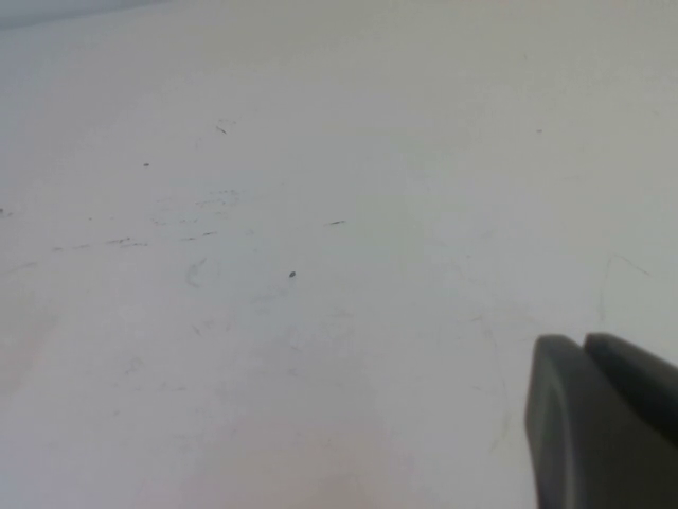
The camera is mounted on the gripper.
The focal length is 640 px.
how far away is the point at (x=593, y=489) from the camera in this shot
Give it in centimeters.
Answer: The depth is 6.9 centimeters.
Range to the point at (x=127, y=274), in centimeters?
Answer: Looks like 39.2 centimeters.
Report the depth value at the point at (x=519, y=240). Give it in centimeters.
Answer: 36.1 centimeters or so.
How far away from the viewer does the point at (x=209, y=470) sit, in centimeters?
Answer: Estimated at 28.6 centimeters.
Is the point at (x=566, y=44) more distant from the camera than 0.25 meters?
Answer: Yes.
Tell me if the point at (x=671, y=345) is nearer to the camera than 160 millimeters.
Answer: No.
